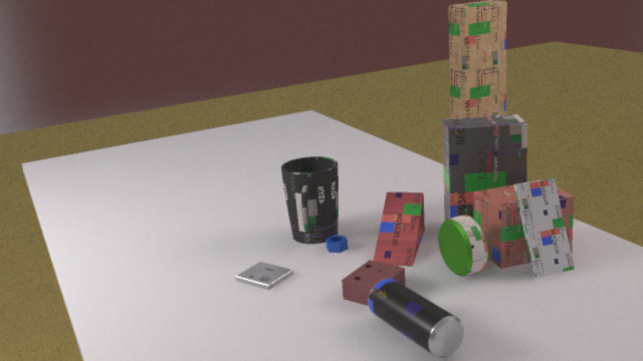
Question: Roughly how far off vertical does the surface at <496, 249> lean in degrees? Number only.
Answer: 0

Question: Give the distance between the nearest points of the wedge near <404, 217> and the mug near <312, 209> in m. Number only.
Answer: 0.077

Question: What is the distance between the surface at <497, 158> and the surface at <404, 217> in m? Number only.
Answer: 0.175

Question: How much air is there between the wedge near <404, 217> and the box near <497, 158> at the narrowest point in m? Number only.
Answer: 0.038

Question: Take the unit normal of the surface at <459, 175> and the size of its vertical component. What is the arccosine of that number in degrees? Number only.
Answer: 90

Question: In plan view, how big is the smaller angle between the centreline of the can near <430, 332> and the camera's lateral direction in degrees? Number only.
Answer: 59

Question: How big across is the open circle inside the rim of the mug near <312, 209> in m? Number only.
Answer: 0.086

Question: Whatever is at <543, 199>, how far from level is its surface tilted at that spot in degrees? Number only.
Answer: 64

